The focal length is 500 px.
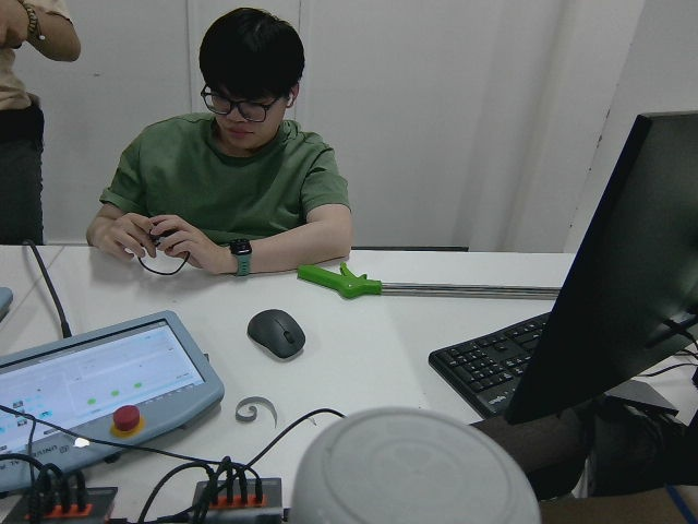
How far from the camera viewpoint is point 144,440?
584 millimetres

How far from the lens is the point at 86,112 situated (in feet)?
6.535

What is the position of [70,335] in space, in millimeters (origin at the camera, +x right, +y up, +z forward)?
(-416, -112, 748)

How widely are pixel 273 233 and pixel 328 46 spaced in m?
1.229

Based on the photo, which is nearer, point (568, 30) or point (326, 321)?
point (326, 321)

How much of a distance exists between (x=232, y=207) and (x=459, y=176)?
5.152 ft

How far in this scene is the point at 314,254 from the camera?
1.006m

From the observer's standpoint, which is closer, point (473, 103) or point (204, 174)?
point (204, 174)

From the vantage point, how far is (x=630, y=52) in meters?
1.537

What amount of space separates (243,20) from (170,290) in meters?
0.483

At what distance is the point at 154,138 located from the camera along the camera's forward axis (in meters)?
1.072

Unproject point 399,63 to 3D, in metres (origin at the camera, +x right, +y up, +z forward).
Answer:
(0.207, 0.821, 2.109)

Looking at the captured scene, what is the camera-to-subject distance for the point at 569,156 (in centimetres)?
180.8

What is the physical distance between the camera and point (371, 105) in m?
2.172

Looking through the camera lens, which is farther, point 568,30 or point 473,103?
point 473,103

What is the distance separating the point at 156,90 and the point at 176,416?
1.728m

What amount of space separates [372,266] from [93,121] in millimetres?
1556

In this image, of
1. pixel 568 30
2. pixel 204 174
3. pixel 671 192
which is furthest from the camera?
pixel 568 30

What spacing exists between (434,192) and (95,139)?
149.7cm

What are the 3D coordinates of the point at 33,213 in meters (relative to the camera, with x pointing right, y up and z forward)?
(-0.741, 0.110, 1.177)

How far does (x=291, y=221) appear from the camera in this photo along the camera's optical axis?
110.8 cm

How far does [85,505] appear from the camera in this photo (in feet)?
1.642

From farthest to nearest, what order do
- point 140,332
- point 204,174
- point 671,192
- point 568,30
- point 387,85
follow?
1. point 387,85
2. point 568,30
3. point 204,174
4. point 140,332
5. point 671,192
